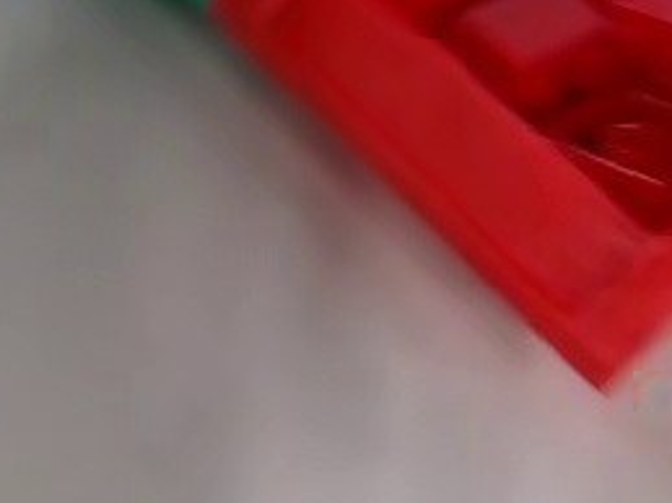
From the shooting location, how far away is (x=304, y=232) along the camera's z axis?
237 millimetres

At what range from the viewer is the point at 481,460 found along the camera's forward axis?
207 mm

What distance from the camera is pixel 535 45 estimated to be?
0.23m

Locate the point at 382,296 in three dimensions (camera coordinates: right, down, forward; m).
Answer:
(0.010, 0.010, 0.230)

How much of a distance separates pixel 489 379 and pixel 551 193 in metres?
0.04

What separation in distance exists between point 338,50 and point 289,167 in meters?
0.03

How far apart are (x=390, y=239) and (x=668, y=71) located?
0.07 metres

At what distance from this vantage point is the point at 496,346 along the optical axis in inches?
8.92

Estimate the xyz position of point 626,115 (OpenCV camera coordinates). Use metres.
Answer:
(0.064, -0.030, 0.233)

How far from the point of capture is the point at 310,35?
0.764 feet

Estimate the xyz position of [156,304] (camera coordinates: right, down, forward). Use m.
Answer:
(-0.038, 0.011, 0.217)

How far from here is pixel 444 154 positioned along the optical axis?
222 mm

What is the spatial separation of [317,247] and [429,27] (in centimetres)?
5.5

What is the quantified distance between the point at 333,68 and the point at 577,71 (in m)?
0.05

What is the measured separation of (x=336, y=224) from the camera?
0.24 meters

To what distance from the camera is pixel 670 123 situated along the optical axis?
232mm

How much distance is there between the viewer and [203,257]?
228 mm
